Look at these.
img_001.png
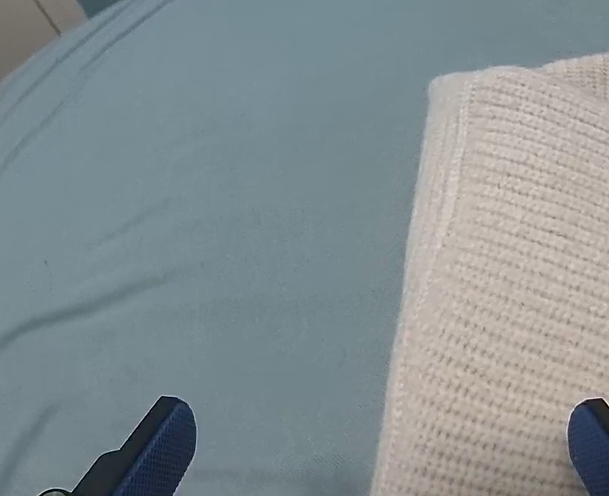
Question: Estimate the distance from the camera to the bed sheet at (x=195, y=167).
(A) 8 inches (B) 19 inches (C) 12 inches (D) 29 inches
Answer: (C) 12 inches

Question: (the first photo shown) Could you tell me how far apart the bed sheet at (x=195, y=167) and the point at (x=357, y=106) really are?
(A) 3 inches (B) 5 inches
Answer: (B) 5 inches

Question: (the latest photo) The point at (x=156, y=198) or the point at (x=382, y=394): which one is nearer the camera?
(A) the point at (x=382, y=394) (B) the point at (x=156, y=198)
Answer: (A) the point at (x=382, y=394)

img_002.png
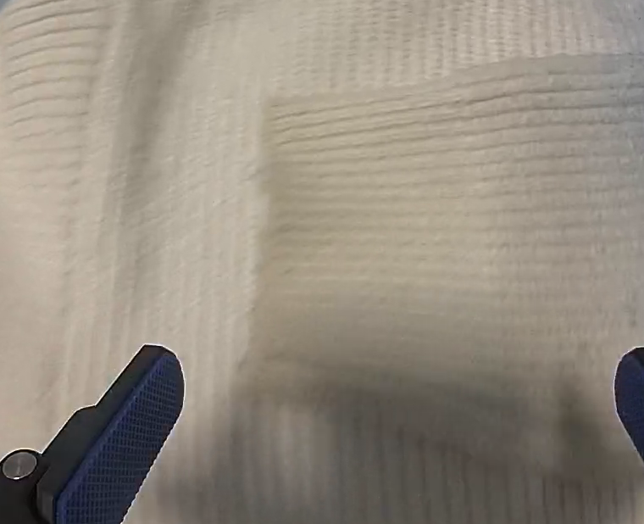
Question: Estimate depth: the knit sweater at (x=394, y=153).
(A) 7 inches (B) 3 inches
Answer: (A) 7 inches

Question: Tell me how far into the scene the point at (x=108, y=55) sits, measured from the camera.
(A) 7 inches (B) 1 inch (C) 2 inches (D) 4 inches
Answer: (A) 7 inches

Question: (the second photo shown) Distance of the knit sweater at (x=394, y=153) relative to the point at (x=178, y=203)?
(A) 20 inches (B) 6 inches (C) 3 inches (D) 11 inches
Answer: (C) 3 inches

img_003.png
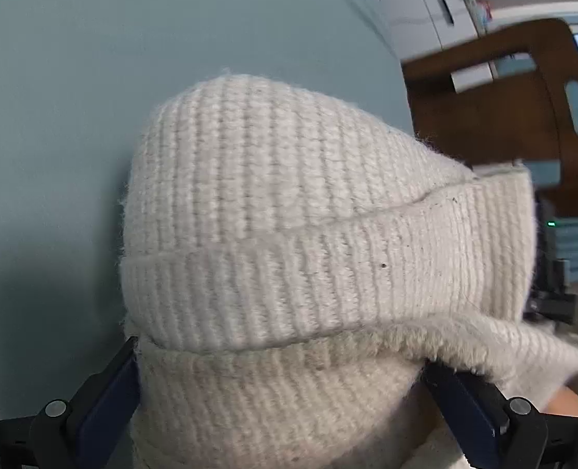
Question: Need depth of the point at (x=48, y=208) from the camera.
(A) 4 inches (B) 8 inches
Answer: (A) 4 inches

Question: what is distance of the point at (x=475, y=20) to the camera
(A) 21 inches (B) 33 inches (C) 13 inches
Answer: (B) 33 inches

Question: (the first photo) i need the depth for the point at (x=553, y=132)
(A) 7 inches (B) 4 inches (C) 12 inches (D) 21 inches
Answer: (A) 7 inches

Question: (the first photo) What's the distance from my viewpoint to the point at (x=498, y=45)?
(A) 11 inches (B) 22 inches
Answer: (A) 11 inches

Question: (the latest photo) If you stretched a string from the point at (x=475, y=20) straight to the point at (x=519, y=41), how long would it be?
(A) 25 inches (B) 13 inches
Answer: (A) 25 inches

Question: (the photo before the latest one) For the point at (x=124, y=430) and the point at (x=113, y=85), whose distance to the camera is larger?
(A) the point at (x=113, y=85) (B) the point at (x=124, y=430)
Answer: (A) the point at (x=113, y=85)

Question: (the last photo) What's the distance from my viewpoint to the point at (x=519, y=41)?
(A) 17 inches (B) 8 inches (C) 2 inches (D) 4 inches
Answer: (A) 17 inches

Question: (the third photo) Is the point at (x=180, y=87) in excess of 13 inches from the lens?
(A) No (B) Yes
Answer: (A) No

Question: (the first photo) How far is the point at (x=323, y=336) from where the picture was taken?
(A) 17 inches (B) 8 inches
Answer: (B) 8 inches

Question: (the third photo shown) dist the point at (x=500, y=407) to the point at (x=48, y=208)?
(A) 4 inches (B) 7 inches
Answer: (B) 7 inches

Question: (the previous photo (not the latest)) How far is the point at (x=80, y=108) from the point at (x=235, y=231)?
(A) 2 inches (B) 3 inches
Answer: (B) 3 inches

